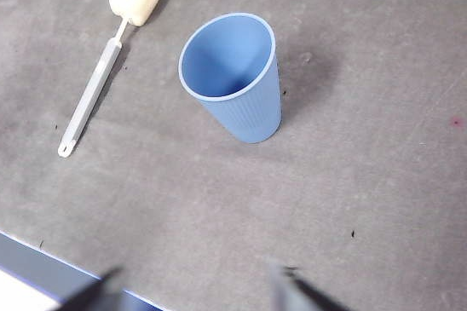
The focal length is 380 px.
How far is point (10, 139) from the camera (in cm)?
53.8
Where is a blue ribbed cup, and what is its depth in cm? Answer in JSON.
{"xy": [227, 60], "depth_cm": 36.7}
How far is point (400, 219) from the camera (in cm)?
33.2
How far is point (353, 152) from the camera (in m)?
0.363
